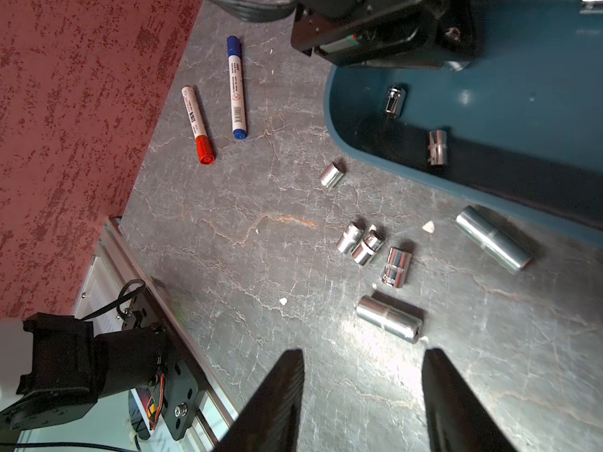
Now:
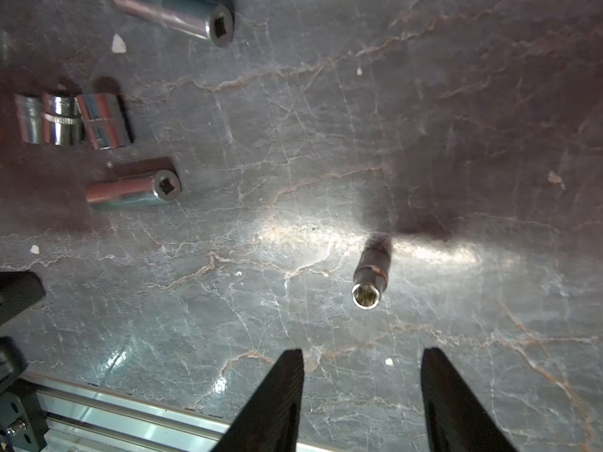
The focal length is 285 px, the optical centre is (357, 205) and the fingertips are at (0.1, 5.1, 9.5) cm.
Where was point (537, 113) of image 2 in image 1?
out of view
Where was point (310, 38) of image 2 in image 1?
[594, 303]
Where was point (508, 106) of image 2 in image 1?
out of view
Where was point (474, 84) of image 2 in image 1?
out of view
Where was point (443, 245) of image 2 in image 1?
out of view
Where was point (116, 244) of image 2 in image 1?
[343, 336]
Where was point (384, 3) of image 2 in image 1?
out of view
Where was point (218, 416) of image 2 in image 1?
out of view
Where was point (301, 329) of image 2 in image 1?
out of view
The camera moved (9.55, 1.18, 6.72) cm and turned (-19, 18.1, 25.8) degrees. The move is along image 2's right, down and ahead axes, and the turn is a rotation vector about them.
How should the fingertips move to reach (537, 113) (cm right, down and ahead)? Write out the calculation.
In image 1: out of view, so can't triangulate
Estimated depth ≈ 11.8 cm
Right of the camera ≈ 7.5 cm
Down from the camera ≈ -3.6 cm
Offset = (right, down, depth) - fingertips = (7.5, -3.6, 11.8) - (0.1, 5.1, 9.5) = (7.4, -8.7, 2.3) cm
Between the fingers? no
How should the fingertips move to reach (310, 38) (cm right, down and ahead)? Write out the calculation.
In image 1: (594, 303)
Lens distortion: small
Without the rotation = (594, 303) rotated by (19, -18.1, -25.8) degrees = (467, 125)
Parallax in x = 467 - 310 = 157 px
Pixels from centre = 467 - 357 = 110 px
Depth = (focal length × move right - pixels from centre × move ahead) / parallax = (285 × 9.55 - 110 × 6.72) / 157 = (2721.75 - 739.2) / 157 = 1982.55 / 157 = 12.6 cm
Right of the camera ≈ -2.1 cm
Down from the camera ≈ -6.9 cm
Offset = (right, down, depth) - fingertips = (-2.1, -6.9, 12.6) - (0.1, 5.1, 9.5) = (-2.2, -12.0, 3.1) cm
Between the fingers? no
